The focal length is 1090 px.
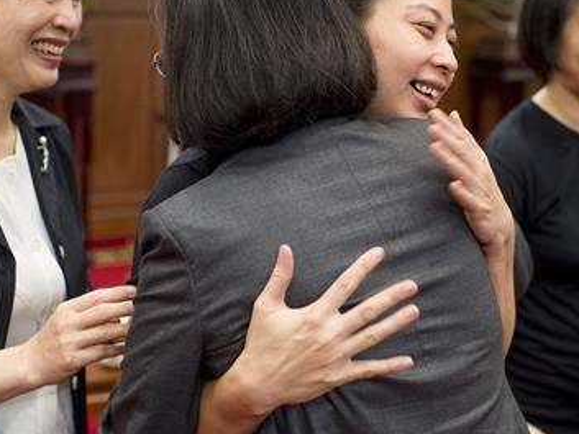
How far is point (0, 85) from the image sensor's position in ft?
5.75

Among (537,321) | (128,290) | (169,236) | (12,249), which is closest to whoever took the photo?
(169,236)

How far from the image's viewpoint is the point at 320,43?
47.4 inches

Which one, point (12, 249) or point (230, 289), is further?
point (12, 249)

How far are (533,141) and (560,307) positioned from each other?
0.34 meters

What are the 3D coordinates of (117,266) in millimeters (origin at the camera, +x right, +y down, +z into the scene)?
(-1001, 285, 6381)

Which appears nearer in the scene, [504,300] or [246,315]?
[246,315]

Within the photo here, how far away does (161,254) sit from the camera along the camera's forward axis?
116 centimetres

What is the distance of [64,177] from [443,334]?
3.14 feet

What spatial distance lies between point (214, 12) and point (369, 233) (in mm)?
303

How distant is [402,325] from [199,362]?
0.72 feet

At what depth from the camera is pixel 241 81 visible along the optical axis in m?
1.19

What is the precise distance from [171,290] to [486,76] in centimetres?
722

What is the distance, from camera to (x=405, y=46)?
4.79 ft

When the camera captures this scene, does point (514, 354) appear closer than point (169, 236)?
No

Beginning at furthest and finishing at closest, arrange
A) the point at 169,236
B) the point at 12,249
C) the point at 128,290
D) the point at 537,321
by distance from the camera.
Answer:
the point at 537,321, the point at 12,249, the point at 128,290, the point at 169,236

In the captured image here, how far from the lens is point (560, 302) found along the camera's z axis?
2.14 metres

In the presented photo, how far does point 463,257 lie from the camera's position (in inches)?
48.9

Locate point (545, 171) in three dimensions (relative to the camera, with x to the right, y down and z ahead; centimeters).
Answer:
(51, -9, 213)

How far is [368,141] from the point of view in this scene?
122 centimetres

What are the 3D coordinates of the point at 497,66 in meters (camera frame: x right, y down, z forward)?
(1.54, -1.11, 7.94)

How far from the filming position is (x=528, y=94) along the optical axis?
8.45 meters

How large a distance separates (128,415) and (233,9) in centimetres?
46
